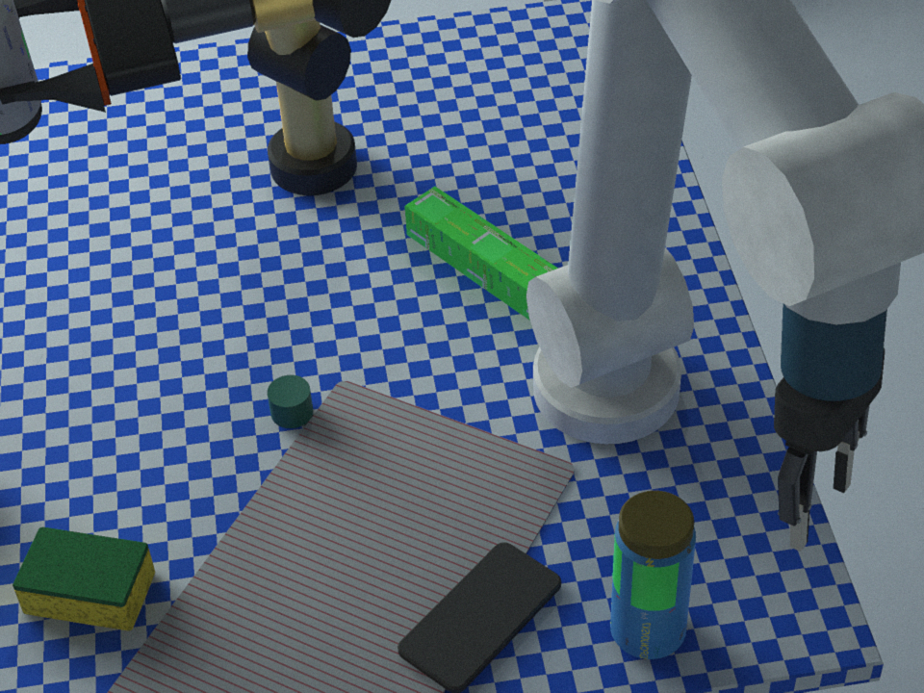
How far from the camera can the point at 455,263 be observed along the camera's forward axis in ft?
5.575

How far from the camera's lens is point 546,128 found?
185.0cm

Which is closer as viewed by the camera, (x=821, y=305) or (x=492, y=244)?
(x=821, y=305)

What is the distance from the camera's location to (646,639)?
1363 mm

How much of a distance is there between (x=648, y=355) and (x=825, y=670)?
12.09 inches

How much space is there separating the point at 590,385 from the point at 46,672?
52.3 centimetres

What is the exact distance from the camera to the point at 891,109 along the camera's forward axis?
1.050 metres

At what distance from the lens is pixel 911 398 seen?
2.793 m

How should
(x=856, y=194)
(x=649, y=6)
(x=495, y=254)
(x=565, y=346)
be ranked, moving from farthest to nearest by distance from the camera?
(x=495, y=254), (x=565, y=346), (x=649, y=6), (x=856, y=194)

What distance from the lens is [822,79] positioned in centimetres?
106.5

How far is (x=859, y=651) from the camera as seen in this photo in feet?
4.554

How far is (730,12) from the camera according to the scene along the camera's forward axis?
1.088 meters

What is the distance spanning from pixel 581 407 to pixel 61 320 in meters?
0.523

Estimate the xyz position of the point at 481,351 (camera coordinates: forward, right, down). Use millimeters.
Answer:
(1628, 19, 5)

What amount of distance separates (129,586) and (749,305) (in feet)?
5.713

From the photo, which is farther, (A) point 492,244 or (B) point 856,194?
(A) point 492,244

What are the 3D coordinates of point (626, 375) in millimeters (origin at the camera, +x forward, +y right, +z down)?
(1520, 145, 26)
